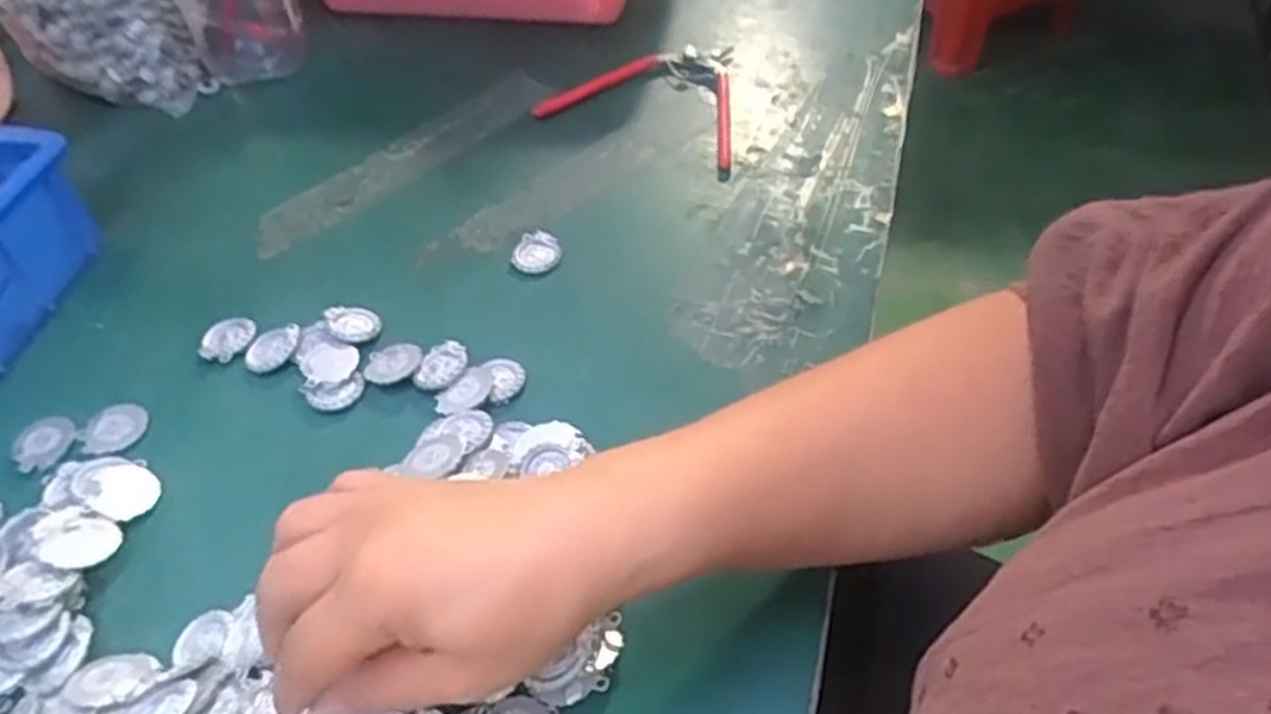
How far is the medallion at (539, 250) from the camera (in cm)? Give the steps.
Edge pixels: (511, 254), (562, 254)
Physical size across the line of sight ≈ 2.9 cm
Apparent size = 562 - 511 = 51 px
Focal length ≈ 880 px
Depth = focal length × physical size / apparent size = 880 × 2.9 / 51 = 50.0 cm
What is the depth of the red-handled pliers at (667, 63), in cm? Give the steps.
Edge pixels: (532, 106), (732, 172)
Physical size across the line of sight ≈ 14.1 cm
Apparent size = √((732 - 532)² + (172 - 106)²) = 211 px
Depth = focal length × physical size / apparent size = 880 × 14.1 / 211 = 58.8 cm
